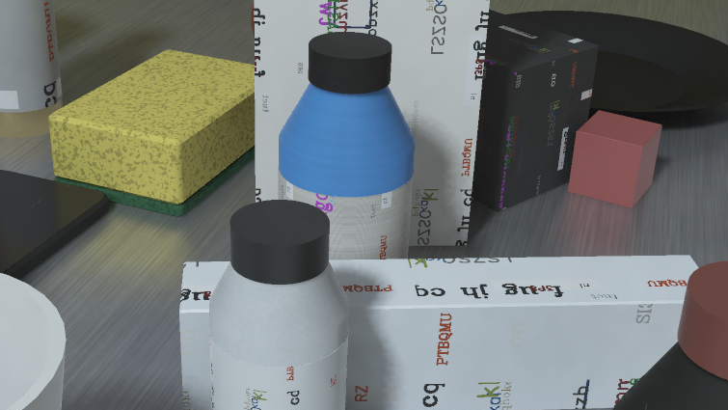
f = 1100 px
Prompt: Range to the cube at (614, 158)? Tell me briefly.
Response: Depth: 0.552 m.

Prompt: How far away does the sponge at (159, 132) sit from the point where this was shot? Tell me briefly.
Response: About 0.519 m.

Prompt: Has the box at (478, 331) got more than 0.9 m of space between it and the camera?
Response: no

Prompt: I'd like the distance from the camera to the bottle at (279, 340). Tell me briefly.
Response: Looks like 0.326 m.

